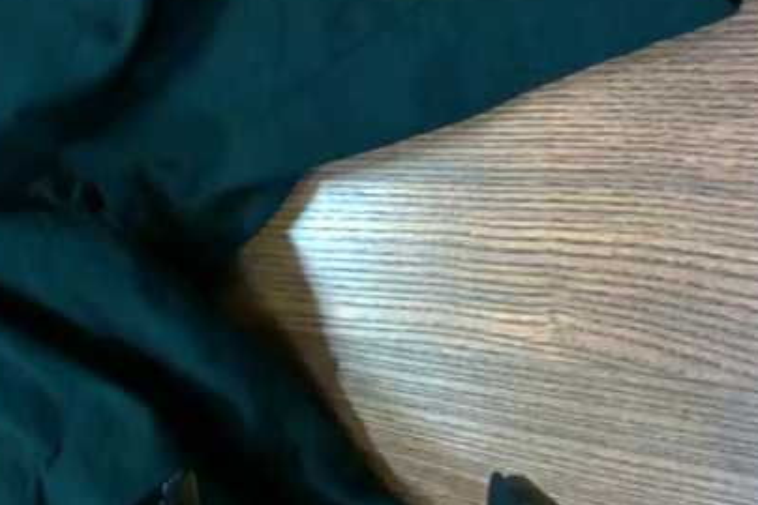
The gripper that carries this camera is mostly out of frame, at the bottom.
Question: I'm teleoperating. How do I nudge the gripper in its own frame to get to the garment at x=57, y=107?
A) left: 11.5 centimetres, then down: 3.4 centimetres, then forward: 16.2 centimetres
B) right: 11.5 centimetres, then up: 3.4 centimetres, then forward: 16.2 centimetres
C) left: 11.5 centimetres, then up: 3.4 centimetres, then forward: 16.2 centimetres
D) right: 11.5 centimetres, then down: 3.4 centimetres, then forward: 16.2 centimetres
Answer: C) left: 11.5 centimetres, then up: 3.4 centimetres, then forward: 16.2 centimetres

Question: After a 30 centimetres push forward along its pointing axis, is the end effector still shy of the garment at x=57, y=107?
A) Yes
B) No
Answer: B) No

